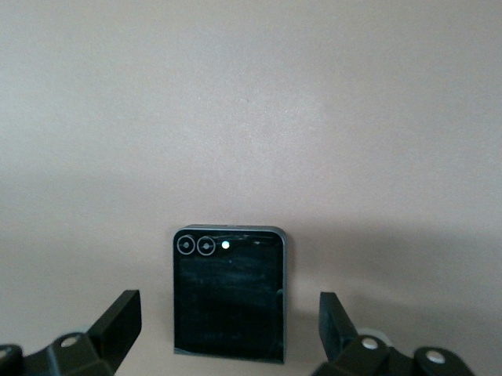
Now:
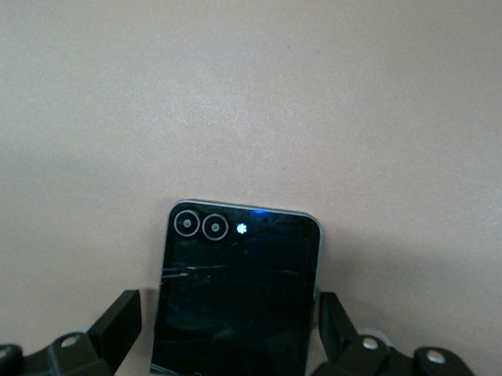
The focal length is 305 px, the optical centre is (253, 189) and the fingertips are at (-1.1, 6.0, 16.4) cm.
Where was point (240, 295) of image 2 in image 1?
[230, 294]
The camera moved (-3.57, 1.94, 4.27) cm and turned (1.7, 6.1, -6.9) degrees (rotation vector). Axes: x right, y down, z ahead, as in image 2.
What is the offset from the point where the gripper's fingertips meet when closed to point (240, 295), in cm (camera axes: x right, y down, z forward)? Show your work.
Same point in image 1: (230, 294)
Lens distortion: small
With the camera's turn undone = (230, 294) rotated by (-1.7, -6.1, 6.9) degrees = (183, 300)
Shift in x = 183 - 240 = -57 px
Pixels from centre = 183 - 253 = -70 px
Depth = (focal length * move right - pixels from centre * move ahead) / shift = (305 * (-3.57) - (-70) * 4.27) / (-57) = (-1088.85 - (-298.9)) / (-57) = -789.95 / (-57) = 13.9 cm
Right of the camera = (x - centre x) * depth / focal length = (240 - 253) * 13.9 / 305 = -0.6 cm
Down from the camera = (y - centre y) * depth / focal length = (295 - 189) * 13.9 / 305 = 4.8 cm
Offset = (right, down, depth) - fingertips = (-0.6, 4.8, 13.9) - (-1.1, 6.0, 16.4) = (0.5, -1.2, -2.5) cm
Is that point where the fingertips would close? maybe
